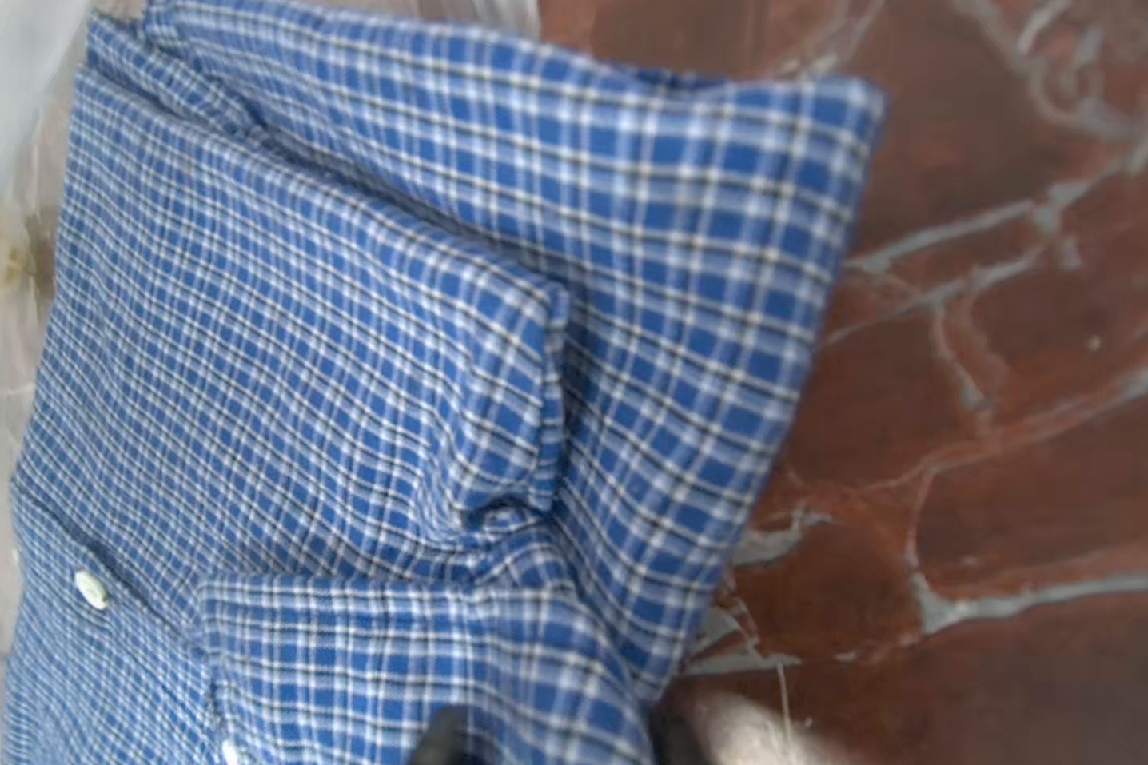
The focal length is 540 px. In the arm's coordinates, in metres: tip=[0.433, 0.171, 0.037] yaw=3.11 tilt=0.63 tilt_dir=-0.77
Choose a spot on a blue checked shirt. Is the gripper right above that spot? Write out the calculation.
Blue checked shirt: pixel (444, 268)
Where the gripper would land: (558, 729)
Offset right in the image ~ -0.013 m
Offset up in the image ~ 0.074 m
Image right, in the arm's axes = (cos(yaw), sin(yaw)) = (cos(3.11), sin(3.11)) = (-1.000, 0.032)
Image up, in the arm's axes = (-sin(yaw), cos(yaw)) = (-0.032, -1.000)
Move = offset right * image right + offset up * image up = -0.013 * (-1.000, 0.032) + 0.074 * (-0.032, -1.000) = (0.011, -0.074) m
Goal = tip + move = (0.433, 0.171) + (0.011, -0.074) = (0.444, 0.097) m
Distance to move = sqrt(0.011**2 + (-0.074)**2) = 0.075 m
Lined up (within 0.02 m)? 0.075 >= 0.02, so no
